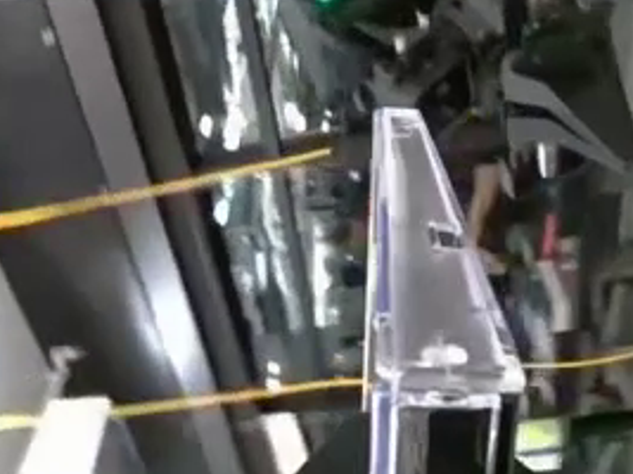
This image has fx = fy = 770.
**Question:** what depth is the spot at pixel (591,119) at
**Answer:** 0.396 meters.

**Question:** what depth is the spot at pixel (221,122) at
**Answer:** 3.862 meters.

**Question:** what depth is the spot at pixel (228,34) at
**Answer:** 3.697 meters.

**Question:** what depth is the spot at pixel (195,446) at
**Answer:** 4.794 meters.

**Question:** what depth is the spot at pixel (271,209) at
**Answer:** 4.137 meters.

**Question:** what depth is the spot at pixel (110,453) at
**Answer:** 4.562 meters.

